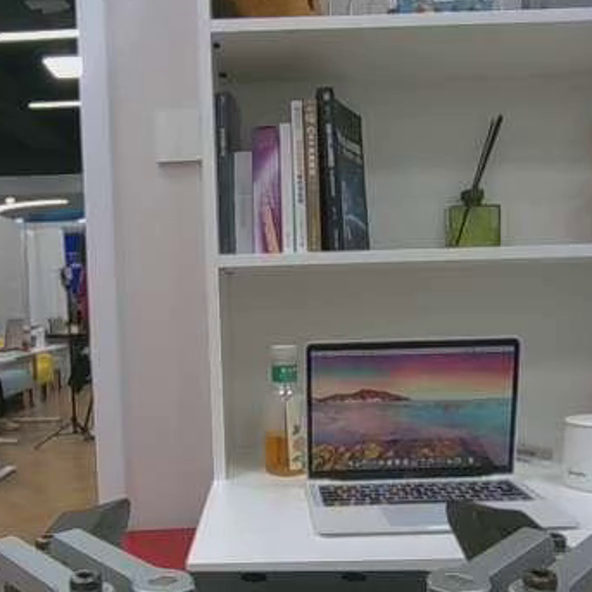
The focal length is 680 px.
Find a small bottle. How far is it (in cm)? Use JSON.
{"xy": [283, 437], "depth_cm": 104.8}
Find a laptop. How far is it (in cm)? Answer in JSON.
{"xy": [411, 420], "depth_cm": 96.1}
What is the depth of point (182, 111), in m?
1.241
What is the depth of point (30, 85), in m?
5.665
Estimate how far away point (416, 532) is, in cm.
77.6
